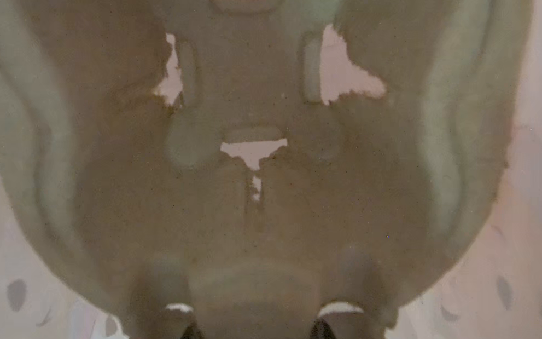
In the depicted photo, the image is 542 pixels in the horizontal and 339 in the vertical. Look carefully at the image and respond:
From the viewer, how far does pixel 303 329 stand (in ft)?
0.303

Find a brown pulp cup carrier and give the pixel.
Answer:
(237, 75)

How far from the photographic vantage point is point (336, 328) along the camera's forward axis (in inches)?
3.46

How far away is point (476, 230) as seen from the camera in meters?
0.092

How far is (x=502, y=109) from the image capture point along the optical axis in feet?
0.277

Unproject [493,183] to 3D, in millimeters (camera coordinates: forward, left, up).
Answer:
(91, -53, -3)

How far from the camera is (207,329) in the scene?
0.294 feet

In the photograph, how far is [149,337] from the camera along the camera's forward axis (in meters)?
0.091

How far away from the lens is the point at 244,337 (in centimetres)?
9.2

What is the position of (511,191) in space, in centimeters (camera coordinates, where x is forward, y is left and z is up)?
(17.3, -10.8, -0.8)

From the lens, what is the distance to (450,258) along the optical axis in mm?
93
